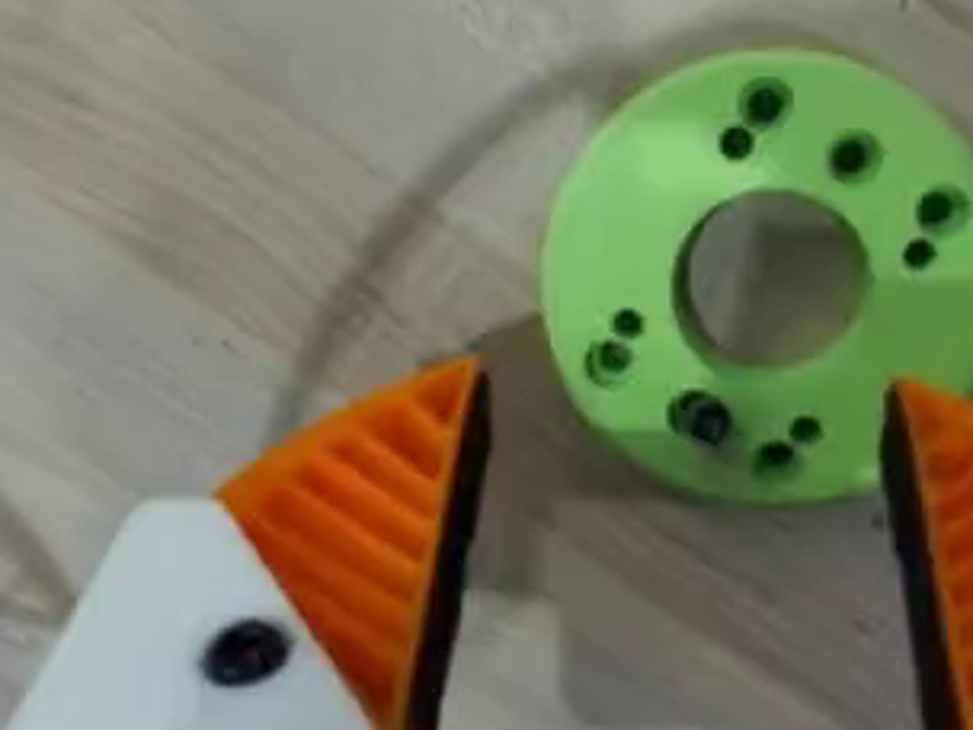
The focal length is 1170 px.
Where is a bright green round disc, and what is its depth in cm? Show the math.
Position in the image: (763, 120)
Edge pixels: (607, 436), (933, 110)
Span in the image = sqrt((933 - 607)^2 + (436 - 110)^2) = 461 px
Physical span ≈ 8.6 cm
Distance = focal length * physical span / span in the image = 1170 * 8.6 / 461 = 21.8 cm
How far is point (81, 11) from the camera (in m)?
0.240
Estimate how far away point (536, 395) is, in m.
0.248
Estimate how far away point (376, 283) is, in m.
0.246
